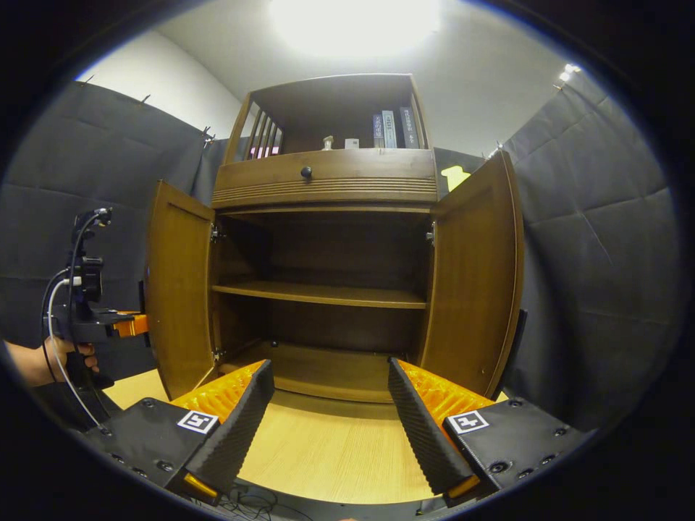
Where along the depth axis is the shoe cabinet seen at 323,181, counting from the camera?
Depth: 0.493 meters.
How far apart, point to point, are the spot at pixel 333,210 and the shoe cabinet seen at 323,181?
Looks like 0.081 meters.
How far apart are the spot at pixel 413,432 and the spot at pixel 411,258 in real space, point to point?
I get 0.734 meters.
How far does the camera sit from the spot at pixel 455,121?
Roughly 1.227 meters.
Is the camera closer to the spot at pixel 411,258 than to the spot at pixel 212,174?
yes
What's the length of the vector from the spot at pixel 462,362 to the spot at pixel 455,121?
That's roughly 1.707 meters.
